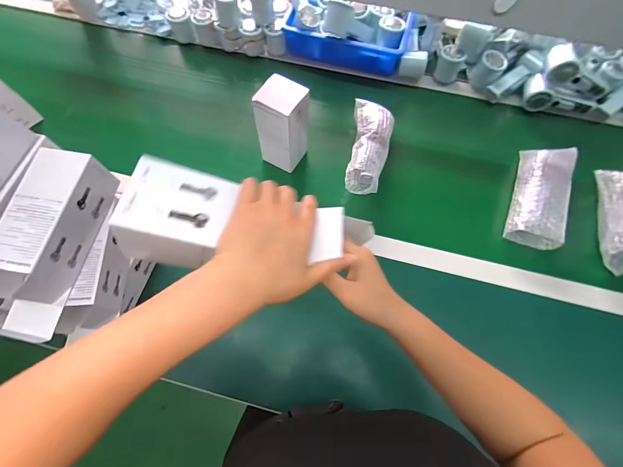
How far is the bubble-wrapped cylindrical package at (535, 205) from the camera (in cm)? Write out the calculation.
Opposite edges: (547, 149), (532, 248)
True size ~ 19.5 cm
Size in the image = sqrt((547 - 532)**2 + (248 - 149)**2) = 100 px
Focal length ~ 300 px
Distance from the camera = focal length * true size / size in the image = 300 * 19.5 / 100 = 58.5 cm
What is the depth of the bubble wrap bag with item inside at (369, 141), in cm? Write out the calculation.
Opposite edges: (375, 102), (363, 195)
True size ~ 19.0 cm
Size in the image = sqrt((375 - 363)**2 + (195 - 102)**2) = 94 px
Distance from the camera = focal length * true size / size in the image = 300 * 19.0 / 94 = 60.6 cm
